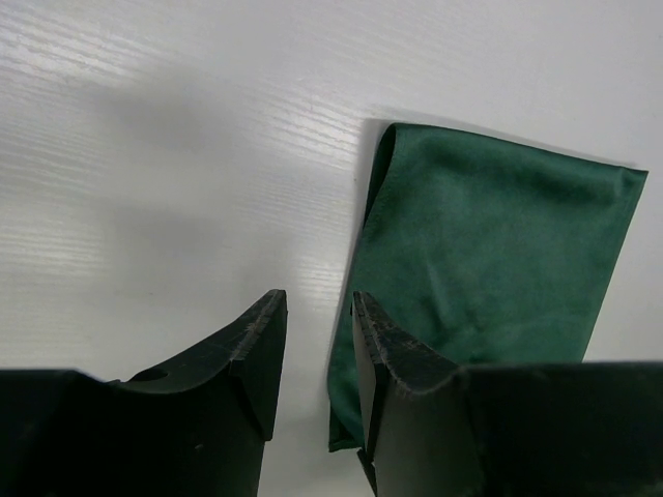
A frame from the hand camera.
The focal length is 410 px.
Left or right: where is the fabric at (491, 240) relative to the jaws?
right
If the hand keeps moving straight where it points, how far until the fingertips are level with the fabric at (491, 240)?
about 0.116 m
